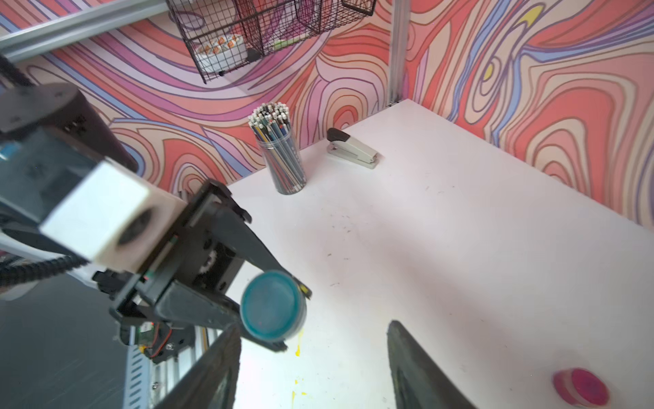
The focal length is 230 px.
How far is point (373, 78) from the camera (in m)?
0.720
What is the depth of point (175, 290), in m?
0.140
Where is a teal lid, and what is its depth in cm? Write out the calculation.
Pixel: (271, 300)
Endpoints: (241, 305), (300, 306)
Apparent size = sqrt((300 - 241)**2 + (306 - 305)**2) = 59 px
Physical size ~ 3.3 cm
Distance = focal length * physical size / apparent size = 230 * 3.3 / 59 = 12.9 cm
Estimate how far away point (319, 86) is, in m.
0.665
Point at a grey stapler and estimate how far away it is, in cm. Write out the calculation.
Pixel: (346, 147)
Endpoints: (327, 138), (377, 158)
Apparent size = sqrt((377 - 327)**2 + (158 - 138)**2) = 54 px
Physical size ~ 14.5 cm
Distance = focal length * physical size / apparent size = 230 * 14.5 / 54 = 61.8 cm
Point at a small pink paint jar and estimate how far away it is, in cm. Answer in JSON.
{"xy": [582, 389], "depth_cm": 25.4}
